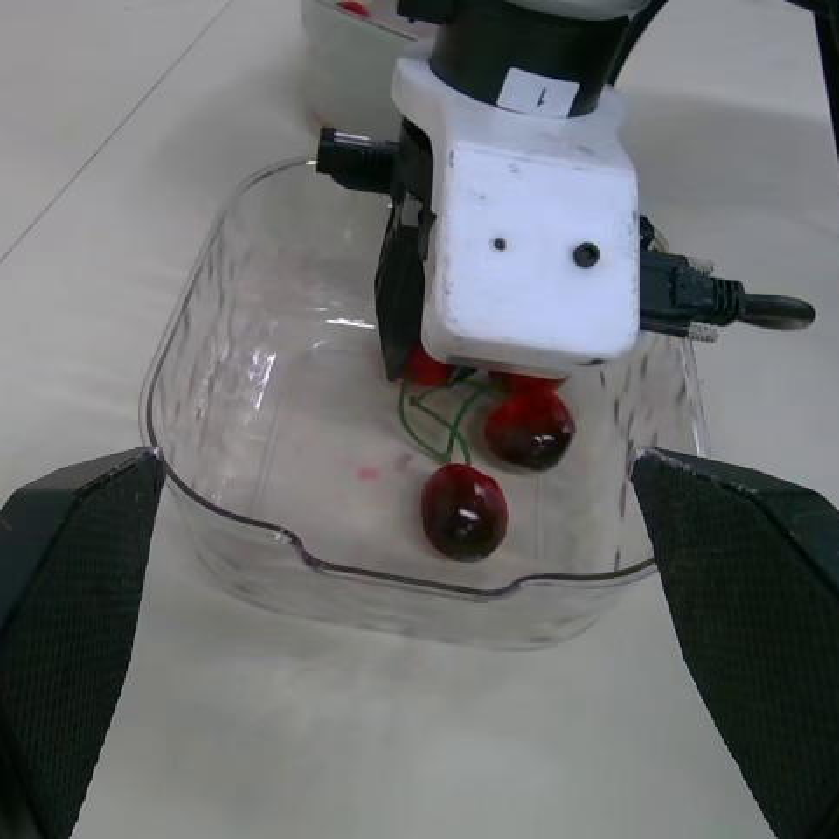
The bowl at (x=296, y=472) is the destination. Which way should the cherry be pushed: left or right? Left
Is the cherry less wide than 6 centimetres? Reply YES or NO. YES
